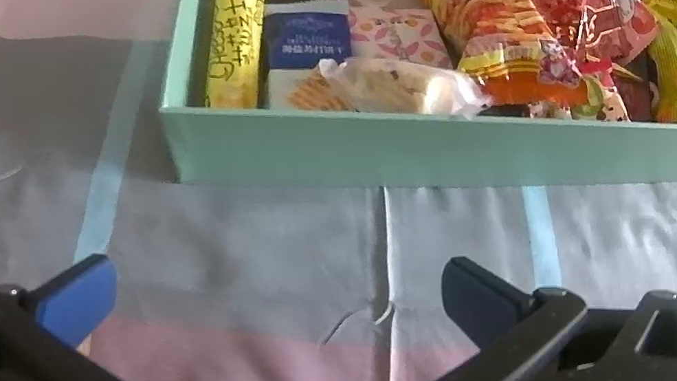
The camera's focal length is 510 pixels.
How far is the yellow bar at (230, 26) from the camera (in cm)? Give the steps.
Real size ~ 2.8 cm
Edge pixels: (210, 25), (262, 28)
Apparent size = sqrt((262 - 210)**2 + (28 - 25)**2) = 52 px
Depth = focal length * real size / apparent size = 510 * 2.8 / 52 = 27.5 cm
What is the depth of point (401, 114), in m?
0.19
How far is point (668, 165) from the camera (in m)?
0.22
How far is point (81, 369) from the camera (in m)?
0.07
